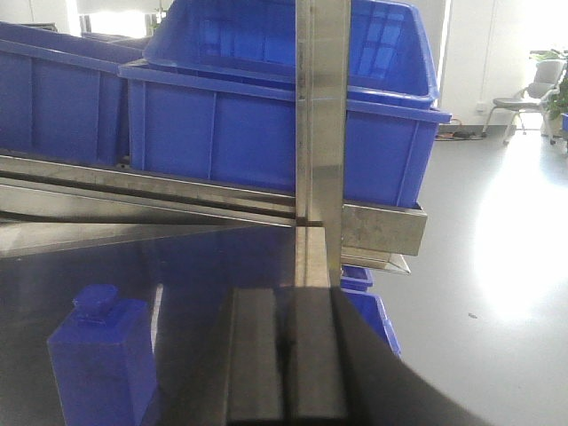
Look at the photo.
Does the blue block at 101,354 come after or before the image centre in a right-to-left scan?
after
Dragging the blue block at 101,354 to the right in the image: away from the centre or toward the centre?
toward the centre
